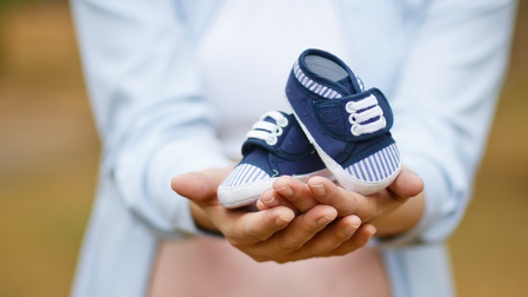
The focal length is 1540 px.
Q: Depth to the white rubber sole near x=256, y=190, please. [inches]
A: The range from the camera to the white rubber sole near x=256, y=190 is 39.7 in.
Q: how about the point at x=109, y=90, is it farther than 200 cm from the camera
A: no
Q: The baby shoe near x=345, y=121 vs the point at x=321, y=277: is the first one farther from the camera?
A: no
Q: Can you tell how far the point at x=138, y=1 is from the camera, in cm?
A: Looking through the camera, the point at x=138, y=1 is about 120.9 cm away.
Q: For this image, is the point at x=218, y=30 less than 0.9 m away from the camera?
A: no
